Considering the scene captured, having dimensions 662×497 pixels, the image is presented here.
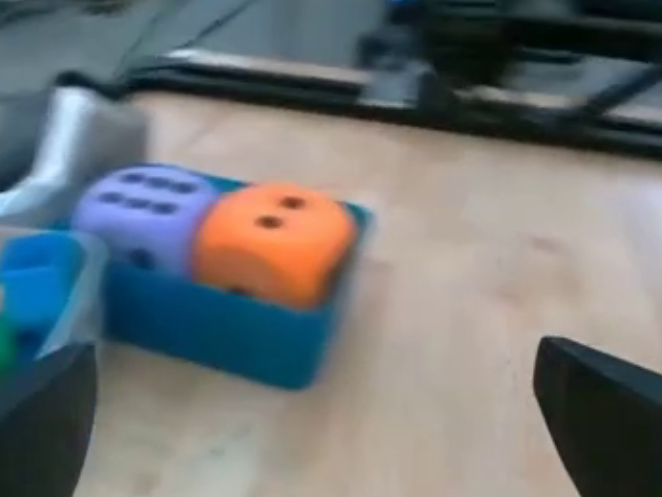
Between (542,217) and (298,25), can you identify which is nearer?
(542,217)

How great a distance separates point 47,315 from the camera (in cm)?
28.6

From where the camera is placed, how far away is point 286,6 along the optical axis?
118.6cm

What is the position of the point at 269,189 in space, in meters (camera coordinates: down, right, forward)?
(-0.039, -0.041, 0.405)

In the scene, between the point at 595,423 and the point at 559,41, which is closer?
the point at 595,423

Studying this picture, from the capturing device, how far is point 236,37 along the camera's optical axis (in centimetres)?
364.5

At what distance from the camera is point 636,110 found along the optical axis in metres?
0.781

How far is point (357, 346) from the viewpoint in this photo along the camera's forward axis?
40.9 centimetres

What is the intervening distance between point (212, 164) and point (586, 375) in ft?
1.790

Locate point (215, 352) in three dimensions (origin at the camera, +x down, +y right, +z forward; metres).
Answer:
(0.062, -0.069, 0.365)

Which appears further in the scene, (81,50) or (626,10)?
(81,50)

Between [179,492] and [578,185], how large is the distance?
50.0cm

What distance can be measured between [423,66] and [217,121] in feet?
0.803

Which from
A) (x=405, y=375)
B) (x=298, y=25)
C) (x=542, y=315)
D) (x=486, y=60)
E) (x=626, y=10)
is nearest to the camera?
(x=405, y=375)

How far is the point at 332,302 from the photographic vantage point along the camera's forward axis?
1.167 feet

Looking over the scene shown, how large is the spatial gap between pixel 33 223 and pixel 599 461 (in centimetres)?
34.7

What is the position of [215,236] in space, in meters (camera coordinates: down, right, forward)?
(-0.007, -0.069, 0.364)

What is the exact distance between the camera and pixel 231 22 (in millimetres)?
3919

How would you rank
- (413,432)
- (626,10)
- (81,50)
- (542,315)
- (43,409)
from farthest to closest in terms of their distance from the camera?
(81,50) → (626,10) → (542,315) → (413,432) → (43,409)

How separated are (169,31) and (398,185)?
3.448m

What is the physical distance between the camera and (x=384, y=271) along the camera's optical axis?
0.485 m

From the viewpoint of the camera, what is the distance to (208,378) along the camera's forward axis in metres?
0.370

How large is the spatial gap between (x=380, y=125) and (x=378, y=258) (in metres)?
0.273
